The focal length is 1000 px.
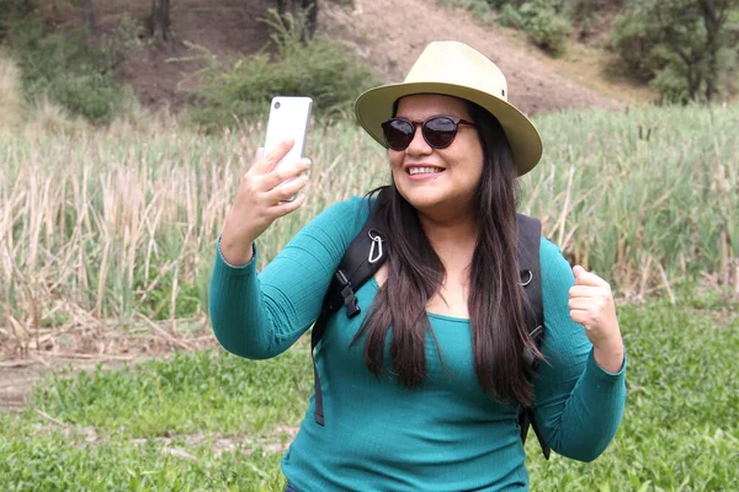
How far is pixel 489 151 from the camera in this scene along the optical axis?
224 cm

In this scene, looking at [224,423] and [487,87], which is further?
[224,423]

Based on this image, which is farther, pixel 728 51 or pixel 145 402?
pixel 728 51

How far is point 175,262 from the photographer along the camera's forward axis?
21.6 feet

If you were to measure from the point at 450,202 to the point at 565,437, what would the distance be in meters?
0.57

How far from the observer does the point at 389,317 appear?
2016 millimetres

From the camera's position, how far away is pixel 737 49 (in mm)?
28016

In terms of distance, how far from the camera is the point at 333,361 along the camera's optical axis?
6.91 feet

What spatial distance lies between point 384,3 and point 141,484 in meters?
28.1

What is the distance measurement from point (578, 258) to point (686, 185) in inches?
45.8

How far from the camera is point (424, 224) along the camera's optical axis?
2.25 meters

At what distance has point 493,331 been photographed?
203 centimetres

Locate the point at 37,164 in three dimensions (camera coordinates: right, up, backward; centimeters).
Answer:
(-231, 57, -699)

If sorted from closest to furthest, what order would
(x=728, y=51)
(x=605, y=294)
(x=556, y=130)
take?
(x=605, y=294)
(x=556, y=130)
(x=728, y=51)

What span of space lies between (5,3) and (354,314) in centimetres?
2271

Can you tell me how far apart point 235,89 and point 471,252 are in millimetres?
15196

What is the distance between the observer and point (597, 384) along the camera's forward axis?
204 cm

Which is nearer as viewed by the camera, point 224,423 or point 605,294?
point 605,294

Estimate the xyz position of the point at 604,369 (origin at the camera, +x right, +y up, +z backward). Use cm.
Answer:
(47, -25, -201)

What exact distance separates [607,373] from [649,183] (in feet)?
19.7

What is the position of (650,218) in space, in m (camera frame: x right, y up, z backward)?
(2.13, 0.21, -7.58)

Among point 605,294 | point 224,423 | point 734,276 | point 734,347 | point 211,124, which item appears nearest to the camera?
point 605,294

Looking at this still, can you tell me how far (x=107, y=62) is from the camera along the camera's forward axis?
70.6 feet
